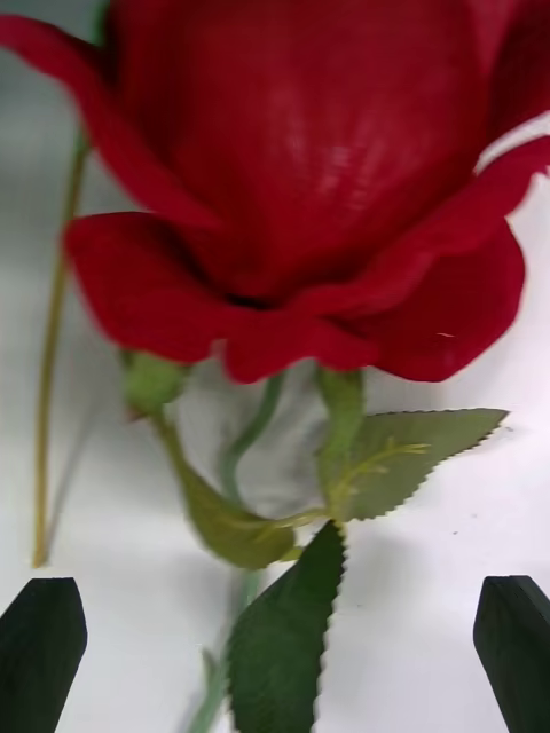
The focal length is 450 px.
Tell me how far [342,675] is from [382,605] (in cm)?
3.1

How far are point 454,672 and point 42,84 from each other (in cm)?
20.3

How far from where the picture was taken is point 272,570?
5.40 inches

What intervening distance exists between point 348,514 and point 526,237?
0.084 metres

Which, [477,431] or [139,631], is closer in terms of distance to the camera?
[477,431]

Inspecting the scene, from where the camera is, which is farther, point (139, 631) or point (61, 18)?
point (139, 631)

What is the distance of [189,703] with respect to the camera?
158 millimetres

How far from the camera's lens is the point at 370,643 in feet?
0.453

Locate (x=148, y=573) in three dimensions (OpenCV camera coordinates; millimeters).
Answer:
(-40, 68, 148)

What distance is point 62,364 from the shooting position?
0.135m

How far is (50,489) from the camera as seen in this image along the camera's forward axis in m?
0.147

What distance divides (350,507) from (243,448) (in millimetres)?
34

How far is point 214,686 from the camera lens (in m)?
0.154

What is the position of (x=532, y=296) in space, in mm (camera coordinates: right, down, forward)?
(63, -17, 106)

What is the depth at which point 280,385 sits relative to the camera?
4.85 inches

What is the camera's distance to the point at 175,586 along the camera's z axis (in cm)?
14.7

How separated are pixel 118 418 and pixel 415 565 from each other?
9.7cm

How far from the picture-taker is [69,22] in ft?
0.360

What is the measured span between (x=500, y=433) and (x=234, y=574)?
8.9cm

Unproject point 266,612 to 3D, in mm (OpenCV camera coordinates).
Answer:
(-1, 51, 93)
